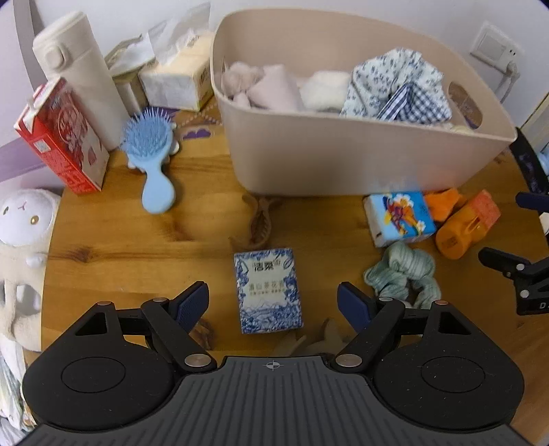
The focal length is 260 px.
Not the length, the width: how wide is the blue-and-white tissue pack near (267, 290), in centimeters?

4.7 centimeters

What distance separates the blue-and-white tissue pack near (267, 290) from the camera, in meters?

0.190 meters

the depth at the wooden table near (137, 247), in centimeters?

22.2 centimeters

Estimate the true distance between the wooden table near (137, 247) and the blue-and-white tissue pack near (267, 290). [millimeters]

134 millimeters

